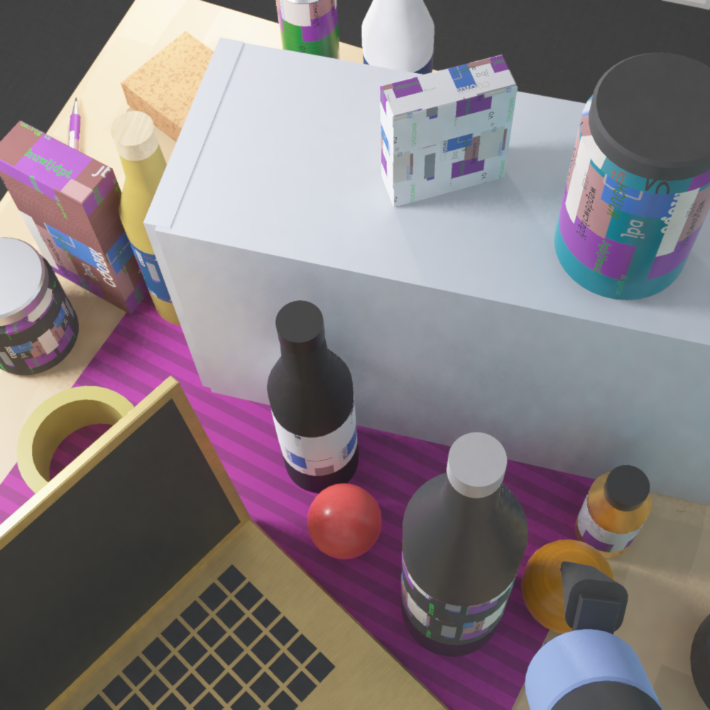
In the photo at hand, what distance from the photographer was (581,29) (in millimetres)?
1912

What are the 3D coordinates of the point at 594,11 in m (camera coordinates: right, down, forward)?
(0.420, -0.601, 1.929)

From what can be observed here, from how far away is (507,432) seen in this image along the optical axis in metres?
0.839

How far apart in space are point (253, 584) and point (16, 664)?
183 mm

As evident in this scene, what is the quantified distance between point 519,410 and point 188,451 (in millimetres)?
240

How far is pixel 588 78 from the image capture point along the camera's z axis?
1.862 meters

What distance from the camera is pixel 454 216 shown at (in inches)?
27.63

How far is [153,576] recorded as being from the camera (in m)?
0.798

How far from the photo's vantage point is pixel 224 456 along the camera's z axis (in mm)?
895

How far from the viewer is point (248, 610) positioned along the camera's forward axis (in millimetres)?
825

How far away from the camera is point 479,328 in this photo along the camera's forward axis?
0.708 meters

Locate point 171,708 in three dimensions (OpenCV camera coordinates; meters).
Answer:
(-0.132, 0.255, 0.794)

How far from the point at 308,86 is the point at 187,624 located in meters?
0.402

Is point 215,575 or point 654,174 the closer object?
point 654,174

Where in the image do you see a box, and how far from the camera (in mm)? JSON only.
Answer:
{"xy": [72, 214], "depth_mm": 837}

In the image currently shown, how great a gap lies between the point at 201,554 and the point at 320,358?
214 mm

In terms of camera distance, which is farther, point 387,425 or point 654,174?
point 387,425

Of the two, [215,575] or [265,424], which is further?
[265,424]
